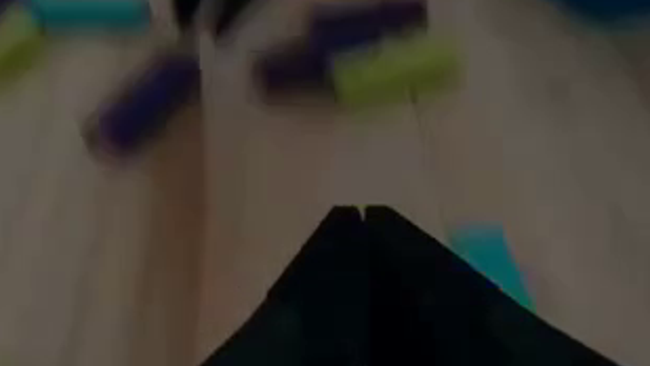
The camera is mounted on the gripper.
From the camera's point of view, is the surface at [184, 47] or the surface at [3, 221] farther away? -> The surface at [184, 47]
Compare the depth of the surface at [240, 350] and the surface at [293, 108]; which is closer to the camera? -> The surface at [240, 350]
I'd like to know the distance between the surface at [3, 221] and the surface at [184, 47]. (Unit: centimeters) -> 15.0 cm
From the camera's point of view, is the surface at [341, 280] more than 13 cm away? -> No
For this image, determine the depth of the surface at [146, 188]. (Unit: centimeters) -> 33.3 cm
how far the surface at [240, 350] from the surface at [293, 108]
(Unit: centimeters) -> 31.7 cm
